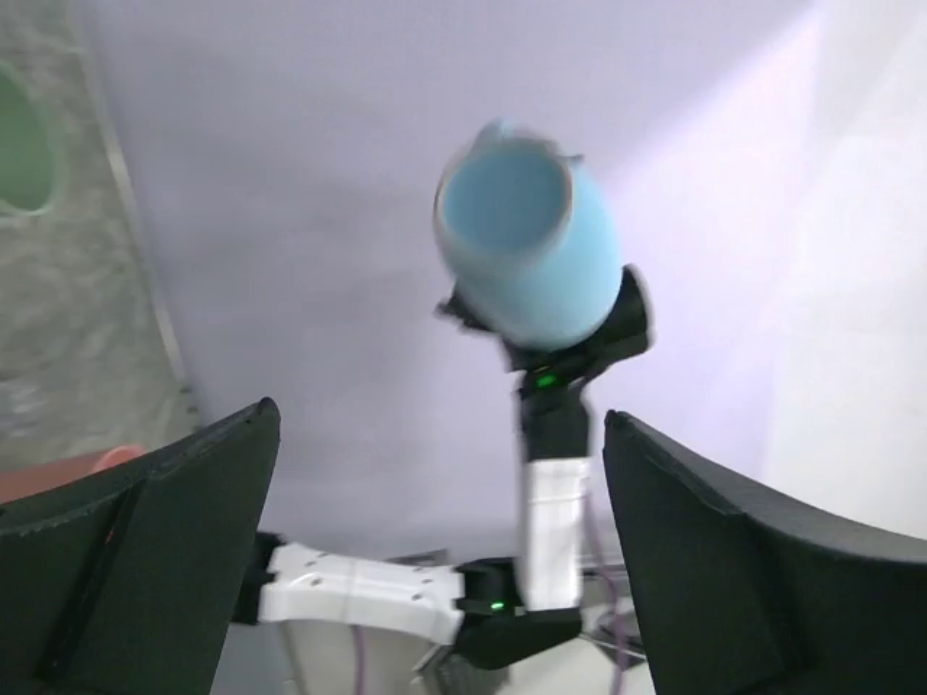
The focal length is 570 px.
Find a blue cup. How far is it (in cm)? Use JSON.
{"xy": [523, 223], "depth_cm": 22.2}
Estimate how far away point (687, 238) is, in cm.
79.6
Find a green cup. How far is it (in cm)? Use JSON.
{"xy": [31, 170], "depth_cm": 35.4}
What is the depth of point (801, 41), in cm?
70.8
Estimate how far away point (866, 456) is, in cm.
98.3
